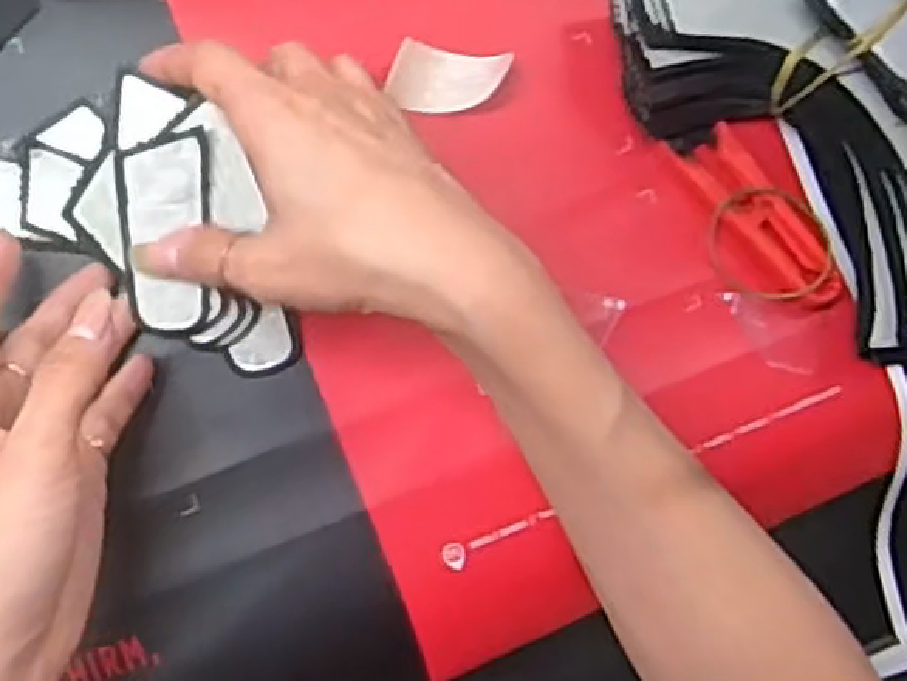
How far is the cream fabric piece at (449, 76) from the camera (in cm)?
44.1
